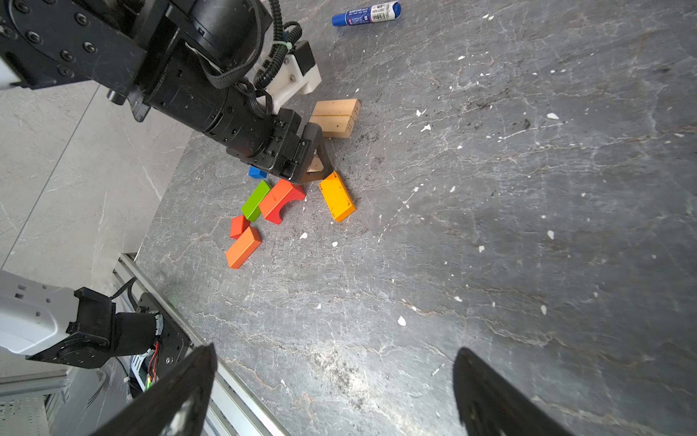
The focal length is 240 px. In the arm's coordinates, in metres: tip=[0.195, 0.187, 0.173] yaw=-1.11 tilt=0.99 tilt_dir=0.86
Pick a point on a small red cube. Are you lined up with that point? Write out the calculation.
Small red cube: at (240, 223)
Going straight down, the gripper lands at: (421, 341)
Gap right in the picture ≈ -0.254 m
Gap up in the picture ≈ 0.159 m
Picture right, in the arm's axes = (cos(yaw), sin(yaw)) = (cos(-1.11), sin(-1.11)) = (0.445, -0.896)
Picture up, in the arm's axes = (-sin(yaw), cos(yaw)) = (0.896, 0.445)
Move = gap right × picture right + gap up × picture up = -0.254 × (0.445, -0.896) + 0.159 × (0.896, 0.445) = (0.029, 0.298) m
Goal = tip + move = (0.195, 0.187) + (0.029, 0.298) = (0.224, 0.485) m
Length of the move = √(0.029² + 0.298²) = 0.299 m
Lined up (within 0.02 m)? 0.299 ≥ 0.02, so no
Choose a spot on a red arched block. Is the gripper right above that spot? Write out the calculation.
Red arched block: at (284, 193)
Going straight down, the gripper lands at: (421, 341)
Gap right in the picture ≈ -0.152 m
Gap up in the picture ≈ 0.174 m
Picture right, in the arm's axes = (cos(yaw), sin(yaw)) = (cos(-1.11), sin(-1.11)) = (0.445, -0.896)
Picture up, in the arm's axes = (-sin(yaw), cos(yaw)) = (0.896, 0.445)
Move = gap right × picture right + gap up × picture up = -0.152 × (0.445, -0.896) + 0.174 × (0.896, 0.445) = (0.088, 0.214) m
Goal = tip + move = (0.195, 0.187) + (0.088, 0.214) = (0.283, 0.401) m
Length of the move = √(0.088² + 0.214²) = 0.231 m
Lined up (within 0.02 m)? 0.231 ≥ 0.02, so no
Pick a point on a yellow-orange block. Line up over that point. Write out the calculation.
Yellow-orange block: at (332, 188)
Going straight down, the gripper lands at: (421, 341)
Gap right in the picture ≈ -0.082 m
Gap up in the picture ≈ 0.167 m
Picture right, in the arm's axes = (cos(yaw), sin(yaw)) = (cos(-1.11), sin(-1.11)) = (0.445, -0.896)
Picture up, in the arm's axes = (-sin(yaw), cos(yaw)) = (0.896, 0.445)
Move = gap right × picture right + gap up × picture up = -0.082 × (0.445, -0.896) + 0.167 × (0.896, 0.445) = (0.113, 0.148) m
Goal = tip + move = (0.195, 0.187) + (0.113, 0.148) = (0.308, 0.335) m
Length of the move = √(0.113² + 0.148²) = 0.186 m
Lined up before the move (within 0.02 m)? 0.186 ≥ 0.02, so no
